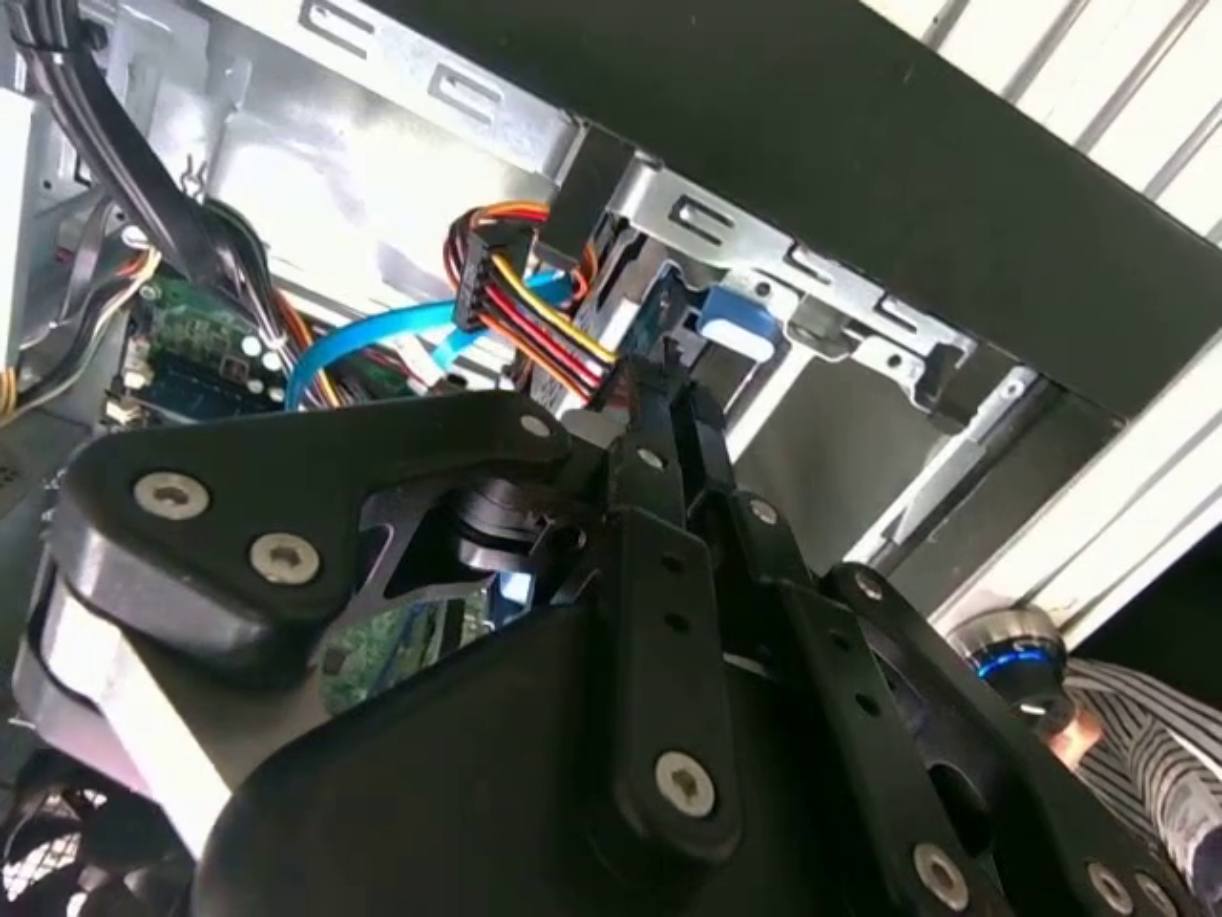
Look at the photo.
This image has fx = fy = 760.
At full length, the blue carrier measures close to 1.8cm.
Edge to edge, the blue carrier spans 1.2cm.
